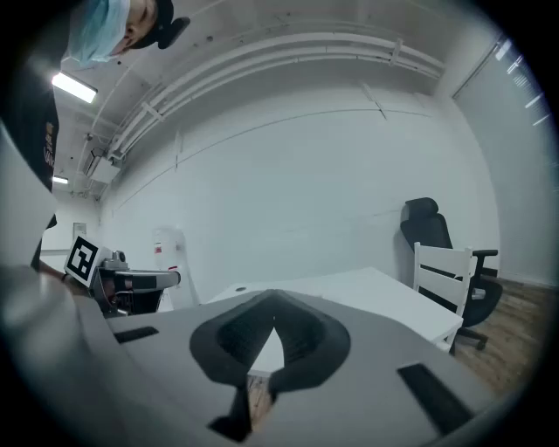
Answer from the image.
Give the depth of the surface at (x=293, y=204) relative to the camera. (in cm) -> About 105 cm.
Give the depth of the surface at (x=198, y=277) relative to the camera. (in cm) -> About 119 cm.
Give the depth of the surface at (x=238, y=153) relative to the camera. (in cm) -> About 117 cm.
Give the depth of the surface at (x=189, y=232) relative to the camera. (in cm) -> About 123 cm.
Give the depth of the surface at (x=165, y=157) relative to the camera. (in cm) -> About 138 cm.
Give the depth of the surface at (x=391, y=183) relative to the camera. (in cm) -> About 90 cm.
